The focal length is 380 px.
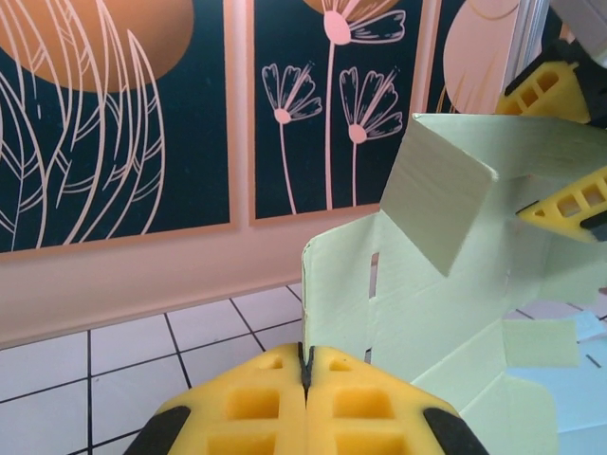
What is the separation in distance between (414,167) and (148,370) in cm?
42.9

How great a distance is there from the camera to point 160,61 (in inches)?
19.00

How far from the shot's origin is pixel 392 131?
696mm

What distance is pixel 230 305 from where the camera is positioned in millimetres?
577

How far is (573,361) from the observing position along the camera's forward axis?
0.249 meters

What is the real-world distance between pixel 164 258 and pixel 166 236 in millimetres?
35

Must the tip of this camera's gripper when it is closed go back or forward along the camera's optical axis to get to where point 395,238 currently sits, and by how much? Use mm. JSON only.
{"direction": "forward", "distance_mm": 56}

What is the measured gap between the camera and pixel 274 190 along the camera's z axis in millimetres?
619

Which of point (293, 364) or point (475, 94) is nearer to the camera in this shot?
point (293, 364)

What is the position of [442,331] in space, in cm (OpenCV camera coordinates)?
(7.5, 5.4, 19.8)

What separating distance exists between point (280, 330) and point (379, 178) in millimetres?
354

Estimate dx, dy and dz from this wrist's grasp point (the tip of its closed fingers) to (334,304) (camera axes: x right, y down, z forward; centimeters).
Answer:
(0.9, -1.0, 2.9)

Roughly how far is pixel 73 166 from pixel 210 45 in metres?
0.239

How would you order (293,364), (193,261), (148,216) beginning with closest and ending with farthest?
(293,364)
(148,216)
(193,261)

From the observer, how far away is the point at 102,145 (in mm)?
482

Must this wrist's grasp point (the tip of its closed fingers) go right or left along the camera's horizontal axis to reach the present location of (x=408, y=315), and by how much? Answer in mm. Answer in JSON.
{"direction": "right", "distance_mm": 48}

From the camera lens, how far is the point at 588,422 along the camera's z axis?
0.389 m

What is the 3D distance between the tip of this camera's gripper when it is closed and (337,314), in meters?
0.034

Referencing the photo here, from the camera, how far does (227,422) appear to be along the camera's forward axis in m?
0.060

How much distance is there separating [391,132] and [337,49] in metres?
0.183

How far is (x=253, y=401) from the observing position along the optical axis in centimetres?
7.1

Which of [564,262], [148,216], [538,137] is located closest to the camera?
[538,137]

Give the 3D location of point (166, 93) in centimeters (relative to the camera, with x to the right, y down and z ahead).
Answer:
(-18.1, -18.2, 49.8)

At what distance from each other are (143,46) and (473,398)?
514mm

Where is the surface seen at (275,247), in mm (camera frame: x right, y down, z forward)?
(-46, 32, 654)

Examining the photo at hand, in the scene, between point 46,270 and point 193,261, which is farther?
point 193,261

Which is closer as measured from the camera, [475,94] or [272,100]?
[272,100]
